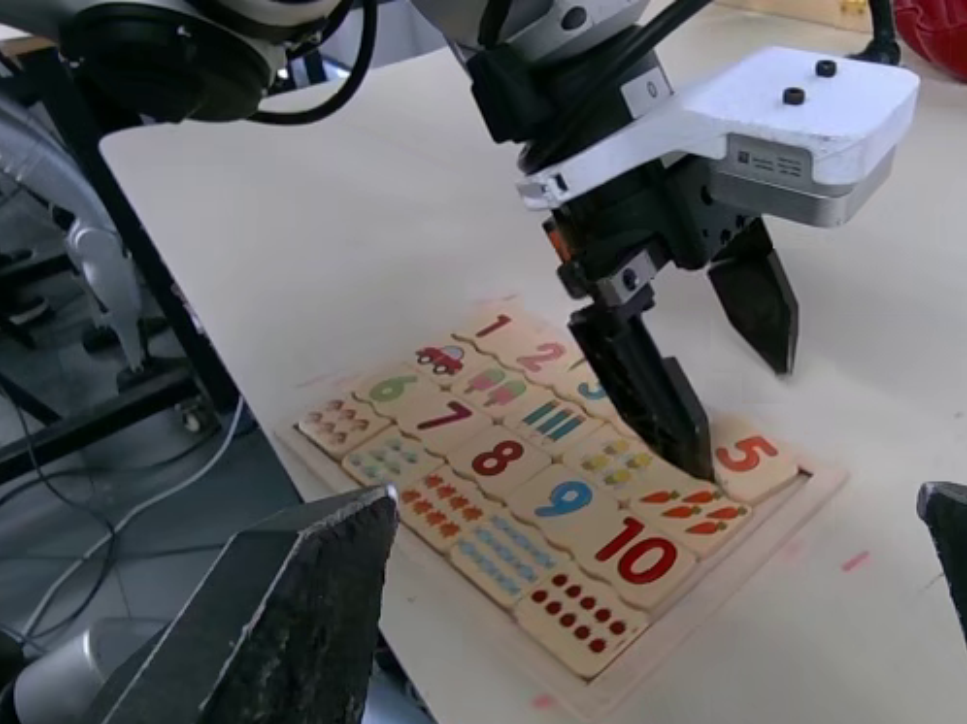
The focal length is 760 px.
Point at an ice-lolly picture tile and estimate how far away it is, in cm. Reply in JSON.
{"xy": [575, 616], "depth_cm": 23.7}
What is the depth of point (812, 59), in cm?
20.1
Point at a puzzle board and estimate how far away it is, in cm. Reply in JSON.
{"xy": [571, 542], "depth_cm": 25.7}
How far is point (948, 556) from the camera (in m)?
0.10
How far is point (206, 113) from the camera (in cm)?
26.0
